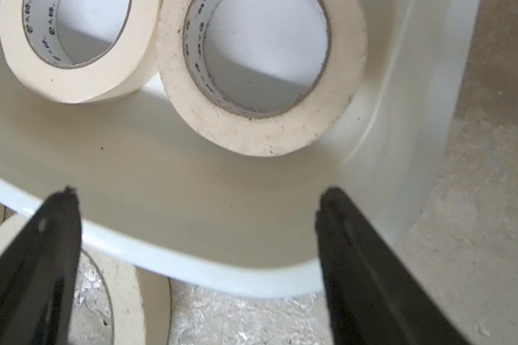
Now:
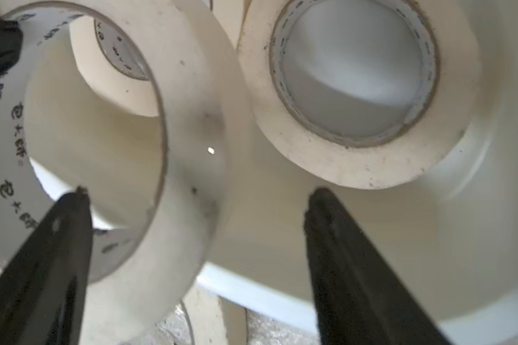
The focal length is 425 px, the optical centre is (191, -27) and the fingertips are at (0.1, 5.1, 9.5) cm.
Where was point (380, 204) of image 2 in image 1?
[278, 169]
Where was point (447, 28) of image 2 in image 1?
[337, 4]
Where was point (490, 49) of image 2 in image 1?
[378, 21]
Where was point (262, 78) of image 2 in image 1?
[175, 60]
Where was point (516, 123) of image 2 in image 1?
[397, 86]
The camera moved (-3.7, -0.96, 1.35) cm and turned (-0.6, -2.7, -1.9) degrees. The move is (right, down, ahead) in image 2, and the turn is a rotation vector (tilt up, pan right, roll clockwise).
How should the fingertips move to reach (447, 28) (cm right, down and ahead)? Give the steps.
Match in image 1: (337, 4)
Lens distortion: small
Corrected for the turn = (337, 4) rotated by (0.6, 2.7, 1.9) degrees = (359, 5)
Disparity in x = 359 - 447 = -88 px
Pixels from centre = 359 - 191 = 168 px
Depth = (focal length × move right - pixels from centre × move ahead) / disparity = (425 × (-3.7) - 168 × 1.35) / (-88) = (-1572.5 - 226.8) / (-88) = -1799.3 / (-88) = 20.4 cm
Right of the camera ≈ 12.3 cm
Down from the camera ≈ 2.5 cm
Offset = (right, down, depth) - fingertips = (12.3, 2.5, 20.4) - (0.1, 5.1, 9.5) = (12.2, -2.6, 10.9) cm
Between the fingers? no
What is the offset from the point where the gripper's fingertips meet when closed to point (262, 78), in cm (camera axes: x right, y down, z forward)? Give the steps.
Match in image 1: (175, 60)
Lens distortion: small
Corrected for the turn = (175, 60) rotated by (0.6, 2.7, 1.9) degrees = (192, 55)
Disparity in x = 192 - 262 = -70 px
Pixels from centre = 192 - 191 = 1 px
Depth = (focal length × move right - pixels from centre × move ahead) / disparity = (425 × (-3.7) - 1 × 1.35) / (-70) = (-1572.5 - 1.35) / (-70) = -1573.85 / (-70) = 22.5 cm
Right of the camera ≈ 3.7 cm
Down from the camera ≈ 5.1 cm
Offset = (right, down, depth) - fingertips = (3.7, 5.1, 22.5) - (0.1, 5.1, 9.5) = (3.6, 0.0, 13.0) cm
Between the fingers? no
